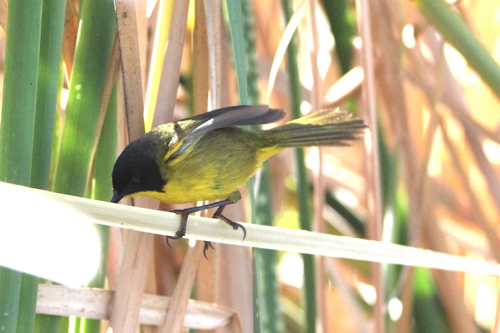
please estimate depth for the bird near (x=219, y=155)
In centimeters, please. 38.7 cm
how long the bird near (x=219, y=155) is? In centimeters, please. 12.5 cm
